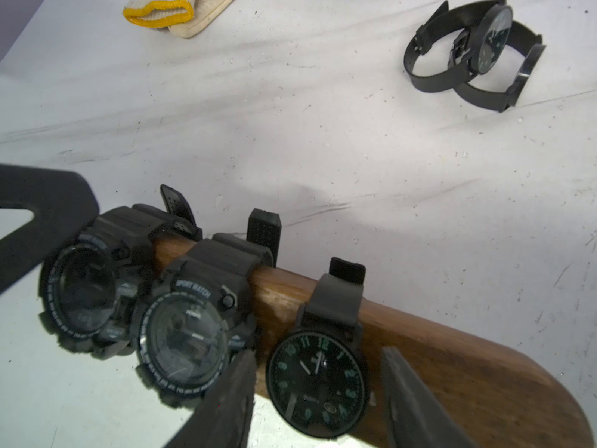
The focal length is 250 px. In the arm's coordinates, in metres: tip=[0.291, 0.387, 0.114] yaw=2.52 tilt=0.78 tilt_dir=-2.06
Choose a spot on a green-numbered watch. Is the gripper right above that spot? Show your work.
Green-numbered watch: at (318, 380)
Spot straight below the gripper: (316, 362)
Error right in the picture ≈ 0.000 m
Error up in the picture ≈ -0.006 m
Picture right, in the arm's axes = (cos(yaw), sin(yaw)) = (cos(2.52), sin(2.52)) = (-0.813, 0.582)
Picture up, in the arm's axes = (-sin(yaw), cos(yaw)) = (-0.582, -0.813)
Move = error right × picture right + error up × picture up = 0.000 × (-0.813, 0.582) + (-0.006) × (-0.582, -0.813) = (0.003, 0.005) m
New position = tip + move = (0.291, 0.387) + (0.003, 0.005) = (0.294, 0.392) m
Length of the move = √(0.003² + 0.005²) = 0.006 m
Lined up (within 0.02 m)? 0.006 < 0.02, so yes
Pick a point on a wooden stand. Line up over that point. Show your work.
Wooden stand: at (445, 361)
Spot straight below the gripper: (316, 362)
Error right in the picture ≈ 0.047 m
Error up in the picture ≈ 0.001 m
Picture right, in the arm's axes = (cos(yaw), sin(yaw)) = (cos(2.52), sin(2.52)) = (-0.813, 0.582)
Picture up, in the arm's axes = (-sin(yaw), cos(yaw)) = (-0.582, -0.813)
Move = error right × picture right + error up × picture up = 0.047 × (-0.813, 0.582) + 0.001 × (-0.582, -0.813) = (-0.039, 0.027) m
New position = tip + move = (0.291, 0.387) + (-0.039, 0.027) = (0.252, 0.414) m
Length of the move = √((-0.039)² + 0.027²) = 0.047 m
Lined up already (within 0.02 m)? 0.047 ≥ 0.02, so no
